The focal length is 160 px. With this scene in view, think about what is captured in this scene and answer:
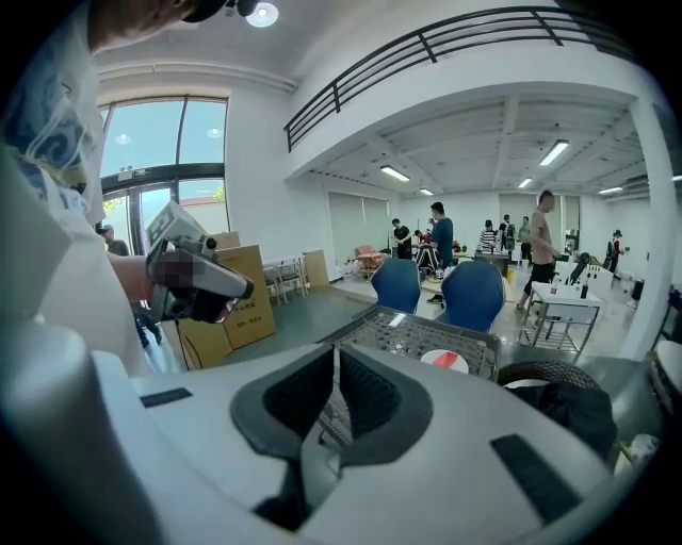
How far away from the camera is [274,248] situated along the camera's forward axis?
10.598 feet

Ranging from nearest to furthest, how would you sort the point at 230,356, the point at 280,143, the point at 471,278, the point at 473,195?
the point at 471,278, the point at 230,356, the point at 280,143, the point at 473,195

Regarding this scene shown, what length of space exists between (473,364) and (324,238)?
155.25 inches

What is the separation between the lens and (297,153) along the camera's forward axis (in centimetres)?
255.9

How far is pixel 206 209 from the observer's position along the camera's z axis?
2.435 metres

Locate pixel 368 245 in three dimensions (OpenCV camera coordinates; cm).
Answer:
(96.5, -82.7, 543.1)

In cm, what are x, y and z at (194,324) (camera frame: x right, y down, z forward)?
(-127.6, 48.1, 108.4)

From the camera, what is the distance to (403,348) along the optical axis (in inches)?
21.73

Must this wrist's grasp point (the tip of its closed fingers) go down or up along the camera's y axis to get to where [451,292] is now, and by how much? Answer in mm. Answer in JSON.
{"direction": "down", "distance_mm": 111}

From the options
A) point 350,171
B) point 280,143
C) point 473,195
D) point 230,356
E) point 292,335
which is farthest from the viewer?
point 473,195

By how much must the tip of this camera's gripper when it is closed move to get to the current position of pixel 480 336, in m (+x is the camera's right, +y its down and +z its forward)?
(0.564, 0.216, 0.386)

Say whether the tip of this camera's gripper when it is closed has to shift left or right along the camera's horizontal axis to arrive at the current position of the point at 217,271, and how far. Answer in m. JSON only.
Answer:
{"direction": "left", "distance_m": 0.124}

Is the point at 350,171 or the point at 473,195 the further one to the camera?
the point at 473,195

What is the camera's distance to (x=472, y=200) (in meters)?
4.425

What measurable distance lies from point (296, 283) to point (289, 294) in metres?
0.317

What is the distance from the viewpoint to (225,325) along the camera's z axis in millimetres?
1401

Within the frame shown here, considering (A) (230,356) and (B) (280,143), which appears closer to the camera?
(A) (230,356)

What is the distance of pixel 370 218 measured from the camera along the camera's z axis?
5.392 meters

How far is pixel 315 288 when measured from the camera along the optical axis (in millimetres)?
3520

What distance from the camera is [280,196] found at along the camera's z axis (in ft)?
10.390

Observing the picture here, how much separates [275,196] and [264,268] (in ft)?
5.387

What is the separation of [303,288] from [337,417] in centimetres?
292.0

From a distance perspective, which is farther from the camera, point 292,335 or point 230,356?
point 292,335

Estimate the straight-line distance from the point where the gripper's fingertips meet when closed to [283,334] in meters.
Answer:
1.955

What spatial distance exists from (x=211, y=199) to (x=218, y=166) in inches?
26.69

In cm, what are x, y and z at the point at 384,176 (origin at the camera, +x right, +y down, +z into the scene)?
(125.5, -265.8, 412.0)

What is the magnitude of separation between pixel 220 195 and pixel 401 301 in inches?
140.65
